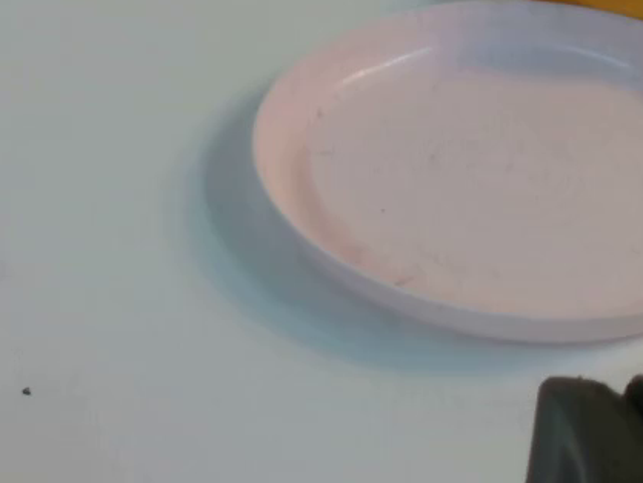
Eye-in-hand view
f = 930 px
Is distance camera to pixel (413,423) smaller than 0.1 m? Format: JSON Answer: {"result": false}
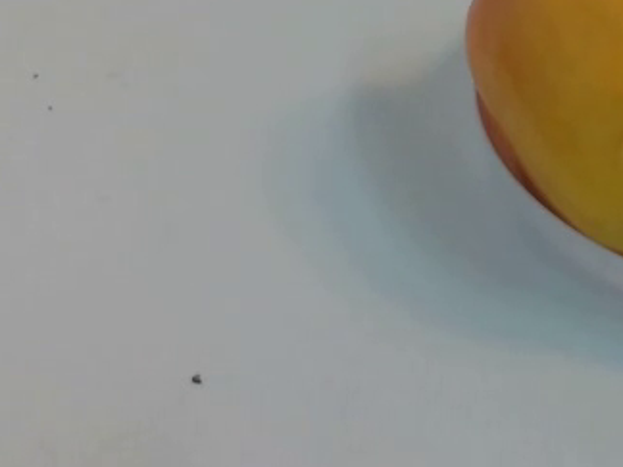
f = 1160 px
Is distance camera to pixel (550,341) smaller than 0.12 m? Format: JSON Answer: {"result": false}
